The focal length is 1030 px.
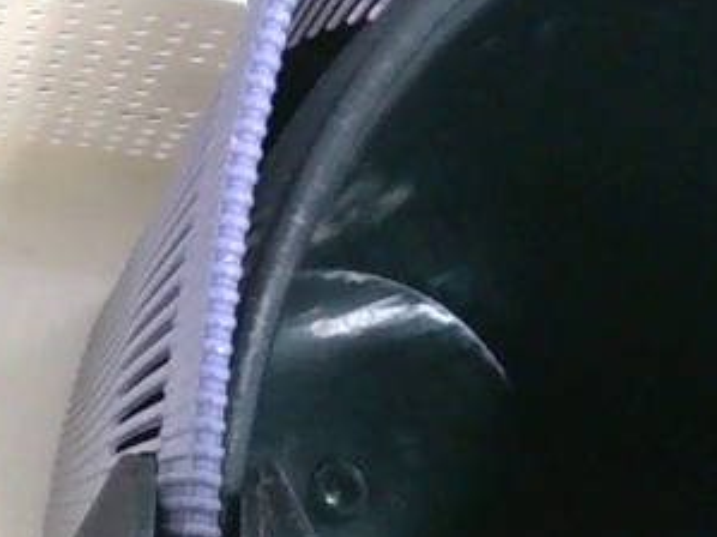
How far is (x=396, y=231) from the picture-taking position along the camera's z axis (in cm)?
26.5

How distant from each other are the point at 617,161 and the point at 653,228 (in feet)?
0.082

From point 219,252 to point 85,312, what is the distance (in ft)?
0.966

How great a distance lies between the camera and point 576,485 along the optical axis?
0.969 feet

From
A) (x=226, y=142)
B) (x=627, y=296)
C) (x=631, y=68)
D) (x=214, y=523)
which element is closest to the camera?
(x=214, y=523)

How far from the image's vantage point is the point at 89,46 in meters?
0.315

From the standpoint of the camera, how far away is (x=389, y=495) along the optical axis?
28.4 centimetres

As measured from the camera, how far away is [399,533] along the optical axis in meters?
0.284

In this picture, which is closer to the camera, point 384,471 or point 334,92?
point 334,92

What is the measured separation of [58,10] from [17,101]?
5.9 cm

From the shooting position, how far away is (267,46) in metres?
0.138

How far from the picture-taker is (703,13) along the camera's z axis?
0.695 feet

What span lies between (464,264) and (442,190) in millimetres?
34

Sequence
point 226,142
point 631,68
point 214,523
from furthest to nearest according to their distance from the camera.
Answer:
point 631,68, point 226,142, point 214,523

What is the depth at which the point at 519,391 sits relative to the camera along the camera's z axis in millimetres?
302

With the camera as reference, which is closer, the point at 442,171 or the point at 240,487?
the point at 240,487

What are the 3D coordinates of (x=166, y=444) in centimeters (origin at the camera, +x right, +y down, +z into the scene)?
(-2.3, 2.1, 12.3)

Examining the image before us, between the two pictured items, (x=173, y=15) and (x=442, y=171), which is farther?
(x=173, y=15)

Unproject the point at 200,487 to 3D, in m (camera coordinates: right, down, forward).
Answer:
(-0.018, 0.025, 0.114)

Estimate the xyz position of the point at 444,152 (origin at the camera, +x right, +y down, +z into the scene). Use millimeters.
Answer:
(18, -25, 237)

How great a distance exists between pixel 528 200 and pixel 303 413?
0.261ft

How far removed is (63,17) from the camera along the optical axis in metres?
0.299

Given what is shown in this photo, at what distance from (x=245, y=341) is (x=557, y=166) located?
0.463 feet
